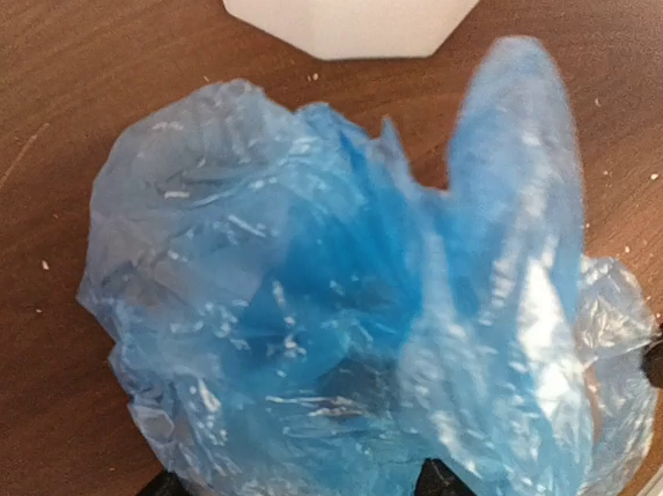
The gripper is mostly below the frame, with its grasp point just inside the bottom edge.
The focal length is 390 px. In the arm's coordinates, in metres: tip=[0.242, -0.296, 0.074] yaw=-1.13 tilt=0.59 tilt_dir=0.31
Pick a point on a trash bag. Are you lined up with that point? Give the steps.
Trash bag: pixel (328, 321)
Where the gripper would land: (296, 441)
Offset right in the picture ≈ 0.011 m
Offset up in the picture ≈ 0.045 m
Picture right, in the arm's axes = (cos(yaw), sin(yaw)) = (cos(-1.13), sin(-1.13)) = (0.427, -0.904)
Picture up, in the arm's axes = (-sin(yaw), cos(yaw)) = (0.904, 0.427)
Move = offset right * picture right + offset up * picture up = 0.011 * (0.427, -0.904) + 0.045 * (0.904, 0.427) = (0.045, 0.009) m
Goal = tip + move = (0.242, -0.296) + (0.045, 0.009) = (0.287, -0.287) m
Distance to move = sqrt(0.045^2 + 0.009^2) = 0.046 m
Lined up (within 0.02 m)? 0.046 >= 0.02, so no
